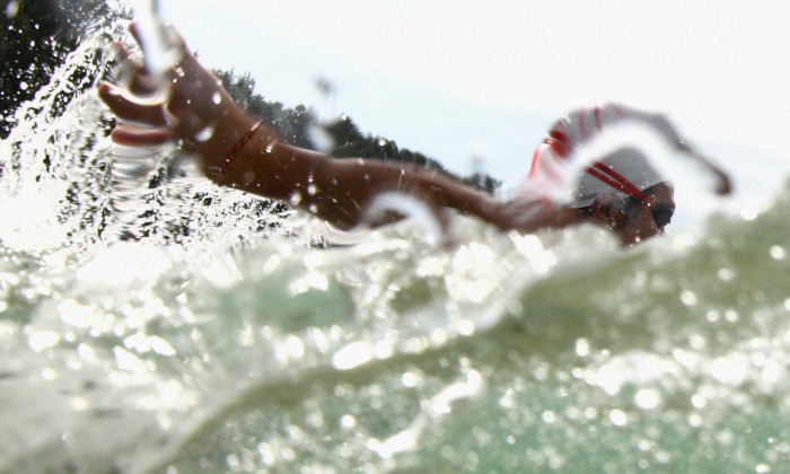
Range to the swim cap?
~165.3 centimeters
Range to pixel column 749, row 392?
~102.7 centimeters
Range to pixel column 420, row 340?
~105.0 centimeters
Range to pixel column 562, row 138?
~168.4 centimeters
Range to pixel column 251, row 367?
~103.5 centimeters
